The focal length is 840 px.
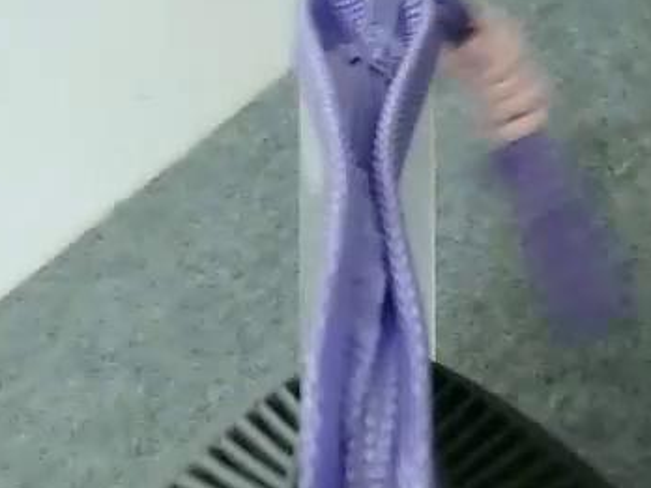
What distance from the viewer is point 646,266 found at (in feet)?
1.02

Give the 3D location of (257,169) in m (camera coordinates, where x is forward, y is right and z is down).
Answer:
(0.446, -0.035, -0.039)

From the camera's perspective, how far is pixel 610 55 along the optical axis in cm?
37.8

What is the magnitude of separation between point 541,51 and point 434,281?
13.3 cm

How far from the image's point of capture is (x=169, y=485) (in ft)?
0.33

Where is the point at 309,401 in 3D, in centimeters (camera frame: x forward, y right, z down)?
(10.5, -0.2, 1.9)

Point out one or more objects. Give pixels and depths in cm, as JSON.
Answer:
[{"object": "purple zipper", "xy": [363, 208], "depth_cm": 11.6}]

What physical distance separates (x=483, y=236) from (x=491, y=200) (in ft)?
0.06

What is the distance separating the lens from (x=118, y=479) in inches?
14.65

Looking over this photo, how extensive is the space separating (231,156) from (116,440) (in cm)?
15.9

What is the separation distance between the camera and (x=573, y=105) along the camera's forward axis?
37.2 centimetres

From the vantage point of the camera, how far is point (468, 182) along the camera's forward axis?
0.38 metres

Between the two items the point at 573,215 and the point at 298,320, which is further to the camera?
the point at 298,320

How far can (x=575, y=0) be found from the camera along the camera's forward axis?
1.342ft

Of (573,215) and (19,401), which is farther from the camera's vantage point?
(19,401)

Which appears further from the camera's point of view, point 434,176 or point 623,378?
point 434,176

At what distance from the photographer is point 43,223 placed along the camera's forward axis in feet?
1.55

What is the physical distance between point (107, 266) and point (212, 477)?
0.37 metres
